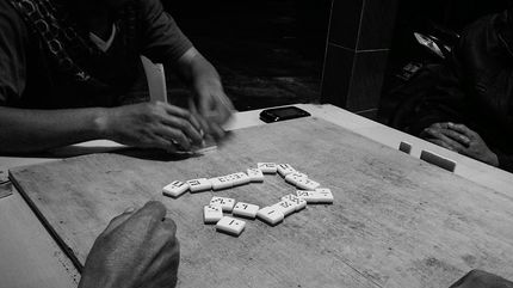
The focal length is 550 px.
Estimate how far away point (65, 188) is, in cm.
93.0
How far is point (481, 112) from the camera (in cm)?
153.9
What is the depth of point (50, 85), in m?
1.193
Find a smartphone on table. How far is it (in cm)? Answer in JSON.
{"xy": [282, 114], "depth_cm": 133.7}
